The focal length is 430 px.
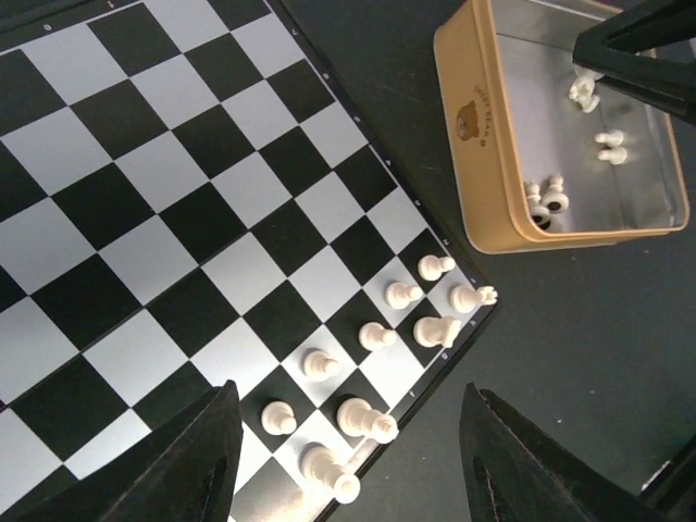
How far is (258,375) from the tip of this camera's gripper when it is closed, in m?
0.129

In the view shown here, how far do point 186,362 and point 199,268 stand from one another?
46 mm

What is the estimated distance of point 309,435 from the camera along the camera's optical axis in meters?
0.220

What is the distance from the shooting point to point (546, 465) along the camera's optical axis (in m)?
0.059

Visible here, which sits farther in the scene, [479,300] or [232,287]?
[479,300]

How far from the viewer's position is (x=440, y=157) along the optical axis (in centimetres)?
30.7

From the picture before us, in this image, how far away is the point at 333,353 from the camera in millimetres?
232

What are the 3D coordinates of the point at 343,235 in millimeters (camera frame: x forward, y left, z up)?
(247, 4, 16)

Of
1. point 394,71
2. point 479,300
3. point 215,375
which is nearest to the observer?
point 215,375

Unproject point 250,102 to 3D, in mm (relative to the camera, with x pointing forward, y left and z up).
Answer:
(236, 55, 89)

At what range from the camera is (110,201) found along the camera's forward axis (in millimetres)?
198

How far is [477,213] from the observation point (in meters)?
0.294

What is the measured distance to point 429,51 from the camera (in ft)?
1.047

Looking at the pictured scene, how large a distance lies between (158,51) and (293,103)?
0.243 ft

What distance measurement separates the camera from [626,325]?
0.368 m

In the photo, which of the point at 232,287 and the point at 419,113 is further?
the point at 419,113

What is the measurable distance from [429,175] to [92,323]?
0.222 metres

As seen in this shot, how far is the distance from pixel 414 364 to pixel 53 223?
19.8cm

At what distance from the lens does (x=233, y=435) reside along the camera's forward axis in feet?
0.295

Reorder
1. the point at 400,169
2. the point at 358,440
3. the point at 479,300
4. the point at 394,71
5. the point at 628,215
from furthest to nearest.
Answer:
the point at 628,215 > the point at 394,71 > the point at 400,169 > the point at 479,300 > the point at 358,440

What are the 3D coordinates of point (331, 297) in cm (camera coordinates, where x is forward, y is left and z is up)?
(23.7, 1.0, -1.9)

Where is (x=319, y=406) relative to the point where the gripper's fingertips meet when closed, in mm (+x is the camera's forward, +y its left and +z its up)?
(129, 17, -42)

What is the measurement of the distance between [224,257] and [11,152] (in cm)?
10.1

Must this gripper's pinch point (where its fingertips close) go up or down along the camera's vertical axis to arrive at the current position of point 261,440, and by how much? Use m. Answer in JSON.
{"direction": "down", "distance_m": 0.055}

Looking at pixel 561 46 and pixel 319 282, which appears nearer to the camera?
pixel 319 282

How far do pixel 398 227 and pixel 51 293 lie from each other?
0.182 metres

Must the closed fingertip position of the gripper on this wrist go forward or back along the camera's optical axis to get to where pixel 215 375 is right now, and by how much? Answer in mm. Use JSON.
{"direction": "forward", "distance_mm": 110}
